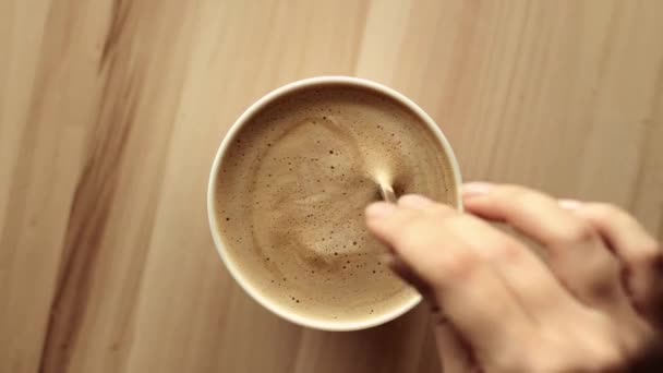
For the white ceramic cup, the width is 8.5 cm.
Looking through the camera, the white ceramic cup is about 30.8 cm away.
